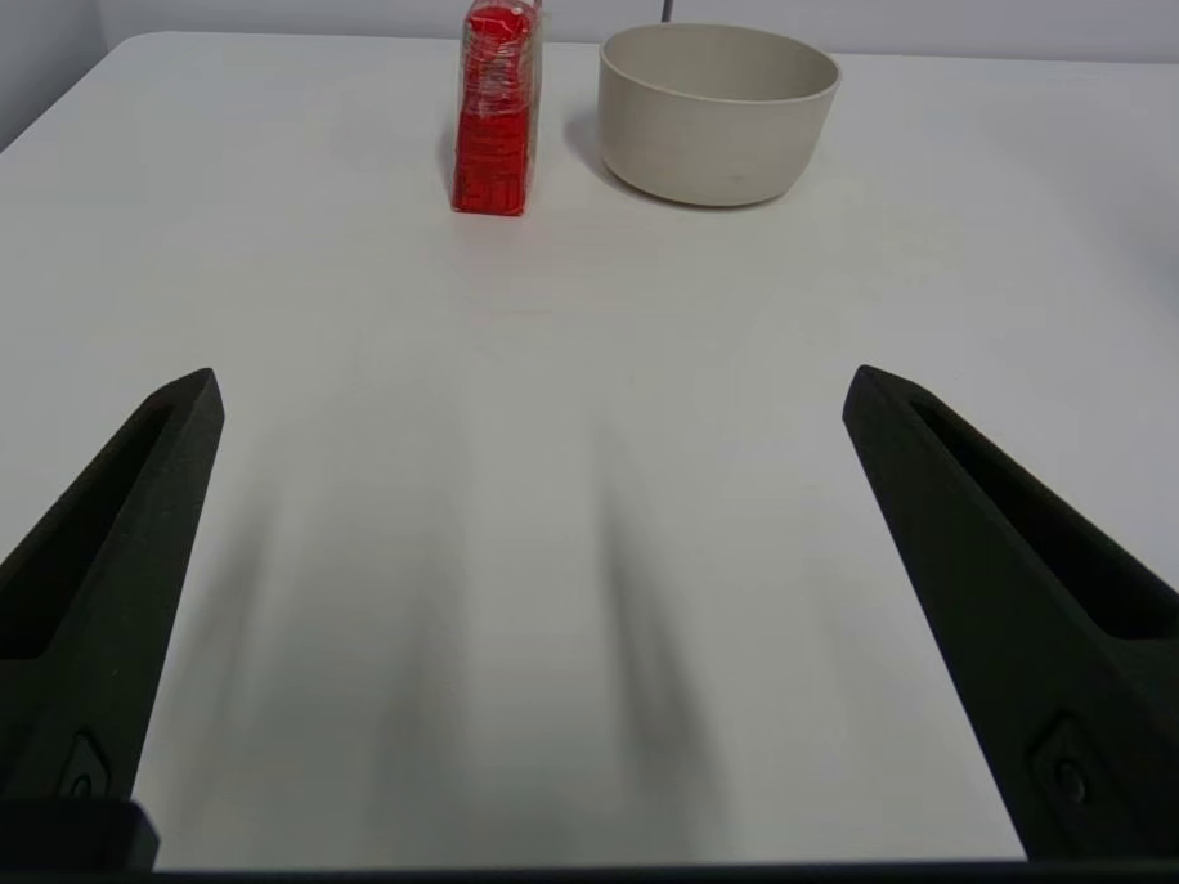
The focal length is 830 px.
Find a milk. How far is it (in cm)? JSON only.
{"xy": [496, 103], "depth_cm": 35.2}
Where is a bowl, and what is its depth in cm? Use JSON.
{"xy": [717, 111], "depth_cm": 35.3}
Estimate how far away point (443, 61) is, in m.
0.548
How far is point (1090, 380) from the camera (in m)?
0.304
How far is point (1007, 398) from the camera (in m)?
0.295
